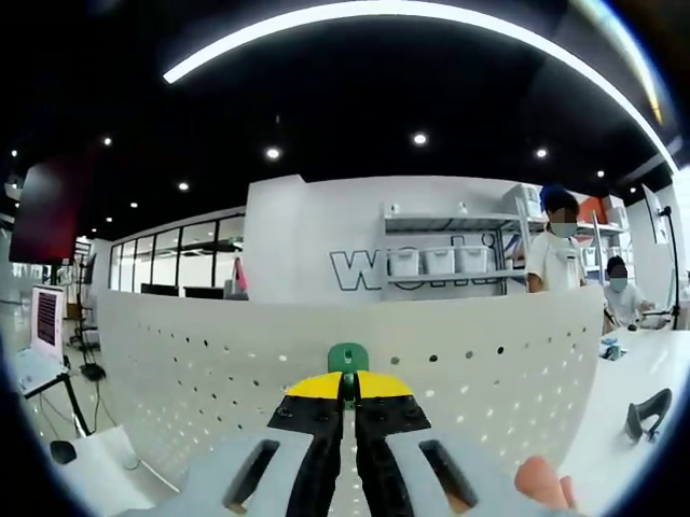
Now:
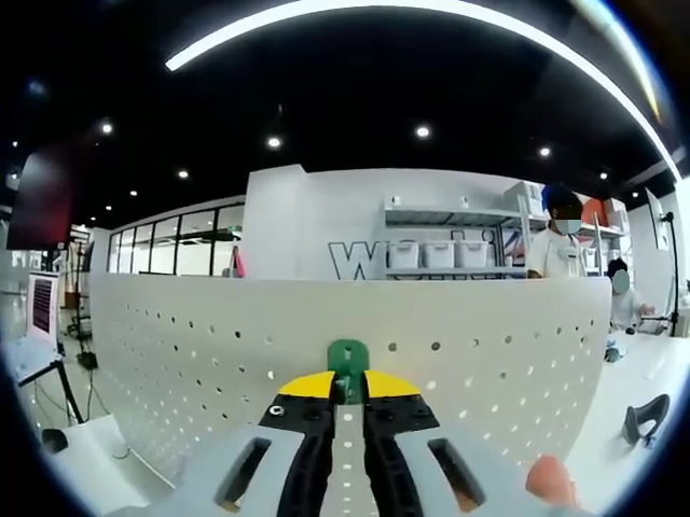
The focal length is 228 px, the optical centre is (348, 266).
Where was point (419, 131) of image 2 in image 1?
[416, 139]
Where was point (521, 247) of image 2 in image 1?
[521, 249]
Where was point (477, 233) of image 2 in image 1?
[476, 237]
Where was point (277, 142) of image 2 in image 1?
[276, 153]
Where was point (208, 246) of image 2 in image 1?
[210, 257]
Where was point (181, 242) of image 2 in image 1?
[182, 254]
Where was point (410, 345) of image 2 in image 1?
[410, 358]
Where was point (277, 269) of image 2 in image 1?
[279, 280]
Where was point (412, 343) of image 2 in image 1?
[412, 356]
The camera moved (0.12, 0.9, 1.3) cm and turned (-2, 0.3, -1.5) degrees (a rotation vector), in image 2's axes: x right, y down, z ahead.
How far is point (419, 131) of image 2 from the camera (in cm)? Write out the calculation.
Same point in image 1: (416, 139)
Lens distortion: too large to triangulate
Depth by eye ≈ 200.9 cm
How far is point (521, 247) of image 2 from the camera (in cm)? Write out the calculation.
Same point in image 1: (521, 249)
Lens distortion: too large to triangulate
Depth by eye ≈ 202.2 cm
